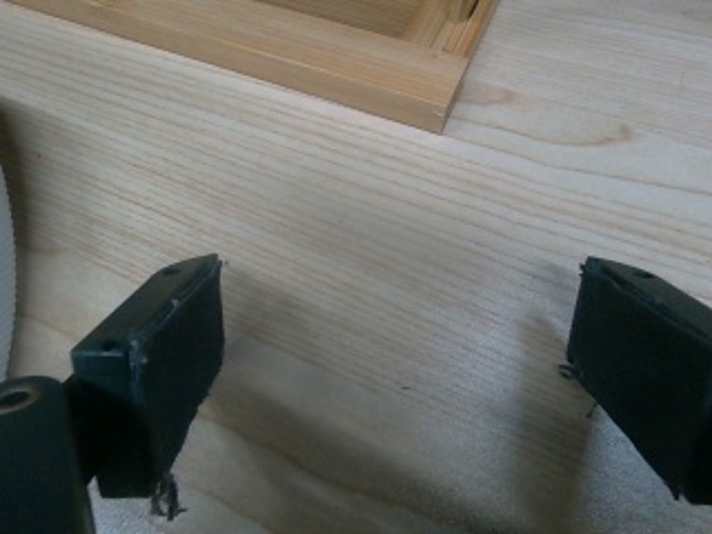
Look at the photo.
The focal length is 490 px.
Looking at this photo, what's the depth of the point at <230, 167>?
128 mm
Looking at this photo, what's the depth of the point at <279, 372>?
103 mm
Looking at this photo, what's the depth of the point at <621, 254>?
117 mm
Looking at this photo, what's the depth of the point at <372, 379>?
102 mm
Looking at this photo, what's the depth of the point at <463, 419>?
98 mm
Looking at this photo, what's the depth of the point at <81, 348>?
60 mm
